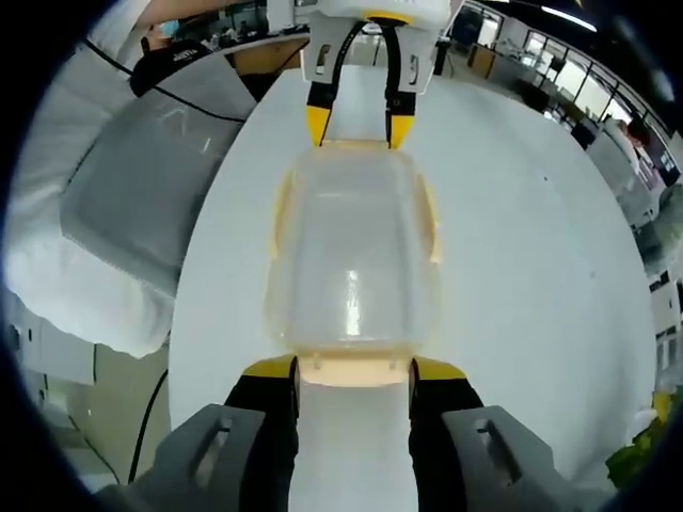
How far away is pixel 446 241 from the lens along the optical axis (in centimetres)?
22.9

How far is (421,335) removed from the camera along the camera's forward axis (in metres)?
0.186

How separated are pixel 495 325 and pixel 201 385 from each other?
0.976 ft

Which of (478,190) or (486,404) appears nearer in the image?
(486,404)

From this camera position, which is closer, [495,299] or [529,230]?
[495,299]

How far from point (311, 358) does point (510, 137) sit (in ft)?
1.871

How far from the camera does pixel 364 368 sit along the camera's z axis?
112 millimetres

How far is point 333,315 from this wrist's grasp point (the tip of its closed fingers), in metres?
0.069

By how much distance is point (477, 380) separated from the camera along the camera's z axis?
0.165 meters

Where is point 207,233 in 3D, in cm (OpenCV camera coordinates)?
(-17.1, -3.2, 23.2)

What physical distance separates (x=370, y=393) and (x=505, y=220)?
10.41 inches

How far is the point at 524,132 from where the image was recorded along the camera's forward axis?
1.285 feet

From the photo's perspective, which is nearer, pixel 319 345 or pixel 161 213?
pixel 319 345

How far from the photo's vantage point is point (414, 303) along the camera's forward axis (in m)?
0.198

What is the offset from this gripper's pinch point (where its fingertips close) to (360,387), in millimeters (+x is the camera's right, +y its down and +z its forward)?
(-3, 51, 38)

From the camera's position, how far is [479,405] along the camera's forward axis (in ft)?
0.198

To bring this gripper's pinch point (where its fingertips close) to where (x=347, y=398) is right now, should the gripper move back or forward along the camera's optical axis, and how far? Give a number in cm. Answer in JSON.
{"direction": "forward", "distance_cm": 3.4}

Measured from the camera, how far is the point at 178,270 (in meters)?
0.221

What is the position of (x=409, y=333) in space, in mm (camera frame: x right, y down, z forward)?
(52, 65, 186)

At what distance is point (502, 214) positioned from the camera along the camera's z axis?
251 millimetres

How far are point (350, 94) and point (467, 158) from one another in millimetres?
282

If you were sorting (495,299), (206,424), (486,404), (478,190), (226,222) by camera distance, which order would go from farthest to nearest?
(478,190), (226,222), (495,299), (486,404), (206,424)

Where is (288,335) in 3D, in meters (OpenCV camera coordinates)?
(-0.053, 0.066, 0.183)

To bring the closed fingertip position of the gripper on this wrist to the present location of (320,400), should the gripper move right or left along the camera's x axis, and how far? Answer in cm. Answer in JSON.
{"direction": "left", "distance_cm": 3.5}

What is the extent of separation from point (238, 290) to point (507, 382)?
11.26 inches

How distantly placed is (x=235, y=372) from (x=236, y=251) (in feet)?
0.410

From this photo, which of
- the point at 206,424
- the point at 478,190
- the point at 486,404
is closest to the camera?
the point at 206,424
